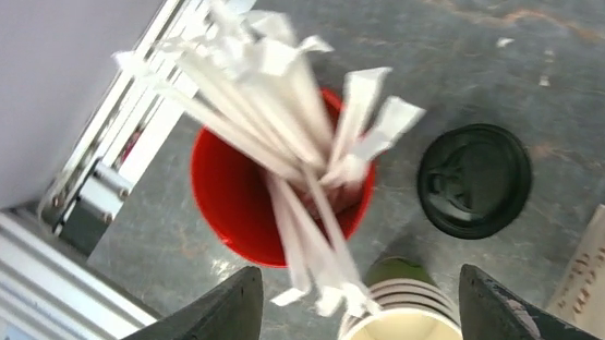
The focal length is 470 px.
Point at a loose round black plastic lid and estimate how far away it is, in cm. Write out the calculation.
Position in the image: (473, 180)
Opposite edges: (416, 181), (532, 181)
Span in pixels = 532 − 416 = 116 px
True span ≈ 9.5 cm
Depth = focal length × true span ÷ span in pixels = 470 × 9.5 ÷ 116 = 38.5 cm
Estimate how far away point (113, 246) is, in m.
0.433
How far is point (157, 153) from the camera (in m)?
0.416
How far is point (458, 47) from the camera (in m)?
0.392
